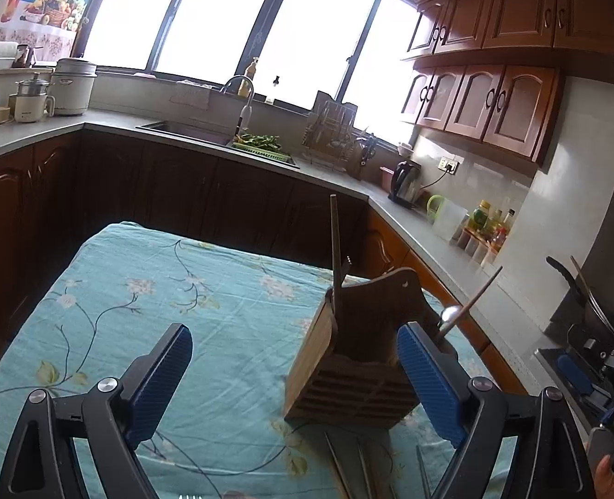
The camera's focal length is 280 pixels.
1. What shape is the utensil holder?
It is an open-topped, box-like shape with a curved top edge.
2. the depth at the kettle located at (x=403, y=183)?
1495 mm
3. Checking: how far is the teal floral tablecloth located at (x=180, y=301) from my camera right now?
369 mm
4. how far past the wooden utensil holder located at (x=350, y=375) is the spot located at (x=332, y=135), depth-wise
1416 mm
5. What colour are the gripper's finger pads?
The gripper's finger pads are dark blue.
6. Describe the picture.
A two-fingered gripper is over a cloth-covered table with a holder and utensils on it, in a kitchen with cabinets, a counter, a sink and bright windows.
